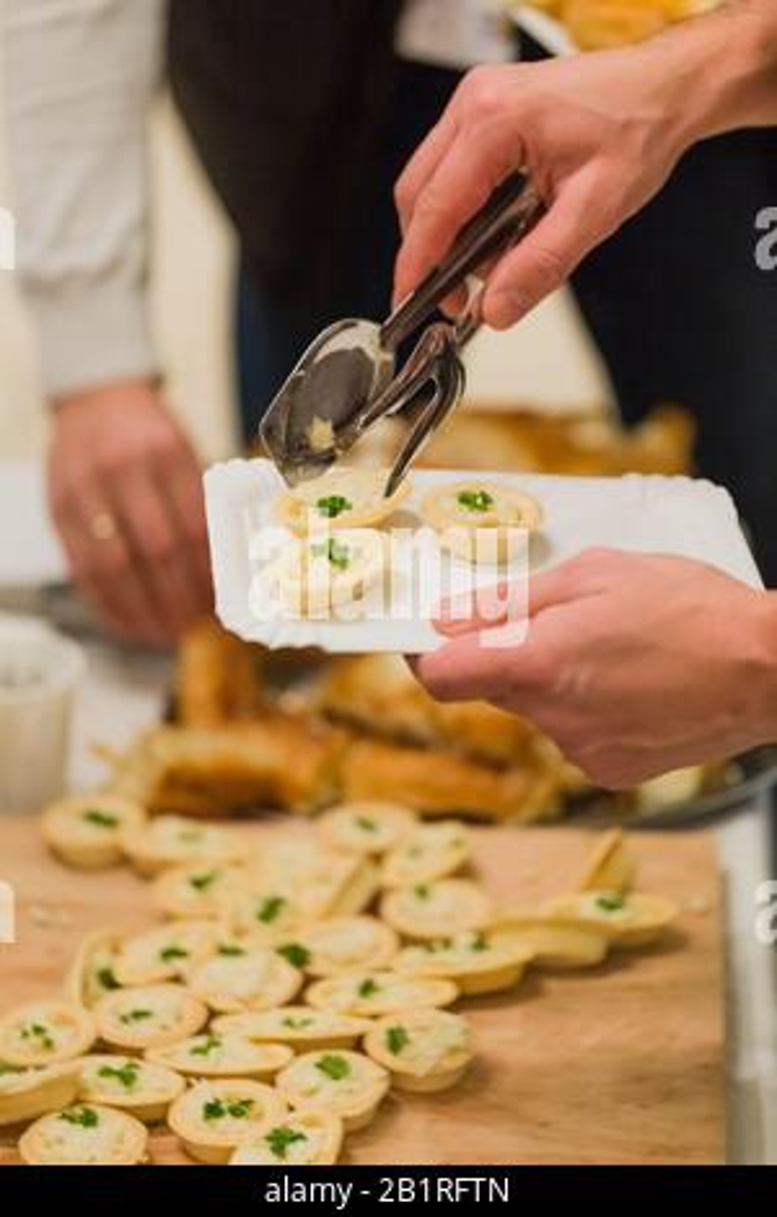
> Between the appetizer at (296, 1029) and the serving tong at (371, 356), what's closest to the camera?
Pretty sure it's the serving tong.
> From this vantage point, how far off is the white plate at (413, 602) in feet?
Estimated at 3.9 feet.
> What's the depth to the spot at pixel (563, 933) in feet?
The camera is 4.8 feet from the spot at pixel (563, 933).
